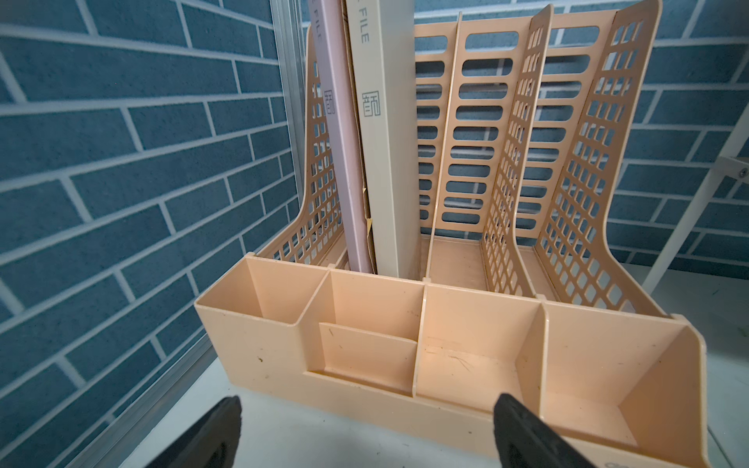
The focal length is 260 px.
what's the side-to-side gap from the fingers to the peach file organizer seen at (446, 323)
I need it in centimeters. 6.3 centimeters right.
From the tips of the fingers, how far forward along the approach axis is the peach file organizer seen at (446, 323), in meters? About 0.097 meters.
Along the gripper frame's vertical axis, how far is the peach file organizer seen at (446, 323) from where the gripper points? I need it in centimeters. 5.4 centimeters down.
